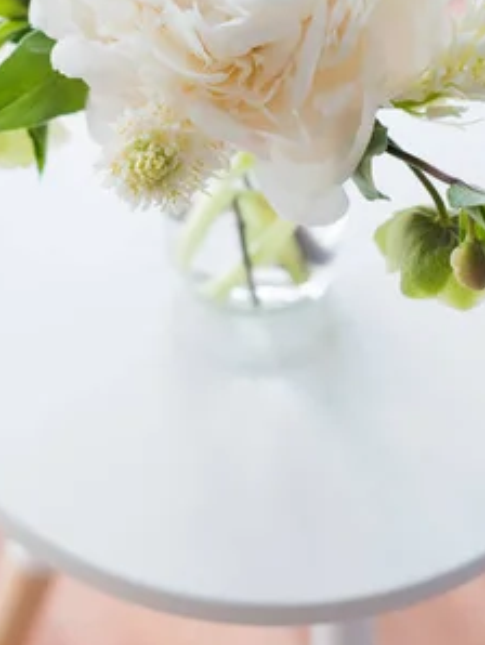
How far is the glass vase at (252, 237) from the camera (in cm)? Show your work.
Edges: (193, 206), (322, 291)
True size: about 8.8 cm
Size in the image = sqrt((322 - 193)^2 + (291 - 206)^2) = 154 px
Focal length: about 1370 px
Distance = focal length * true size / size in the image = 1370 * 8.8 / 154 = 78.3 cm
